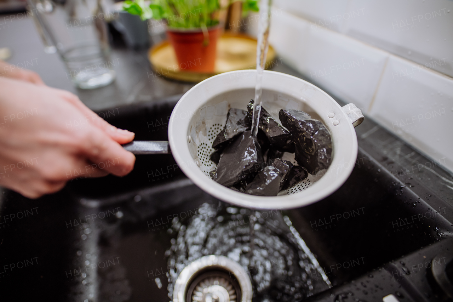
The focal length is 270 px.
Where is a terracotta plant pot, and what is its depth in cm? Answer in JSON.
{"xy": [195, 48], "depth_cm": 43.5}
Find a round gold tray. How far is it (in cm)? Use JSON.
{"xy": [225, 58], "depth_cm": 53.4}
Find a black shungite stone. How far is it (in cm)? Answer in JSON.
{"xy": [308, 140], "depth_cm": 27.3}
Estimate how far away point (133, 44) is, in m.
0.589
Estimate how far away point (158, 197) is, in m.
0.466
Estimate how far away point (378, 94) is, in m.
0.376
